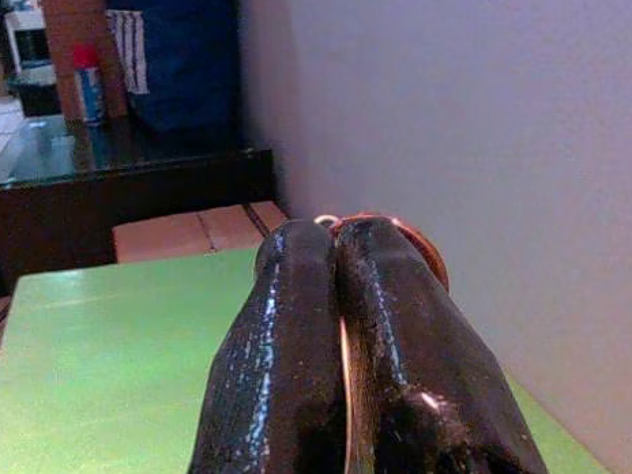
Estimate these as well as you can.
### Estimate the distance from the camera to the point at (139,29). Round it.
104 cm

### Work out how far the point at (563,441) is from the camera's viewpoint. Round it.
45 cm

### What distance separates the point at (40,204) from the camera? Round it.
89 cm

